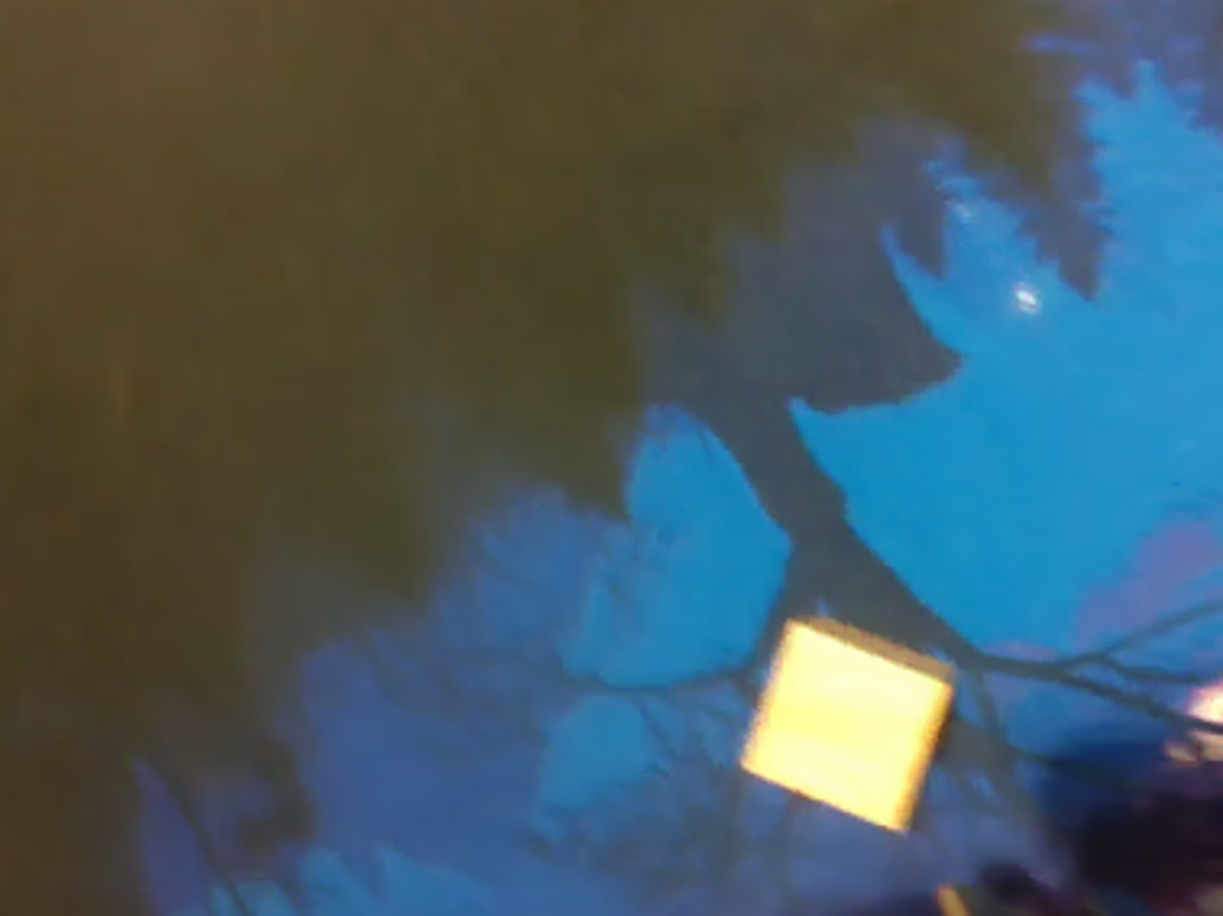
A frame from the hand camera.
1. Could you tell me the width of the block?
about 3.3 centimeters
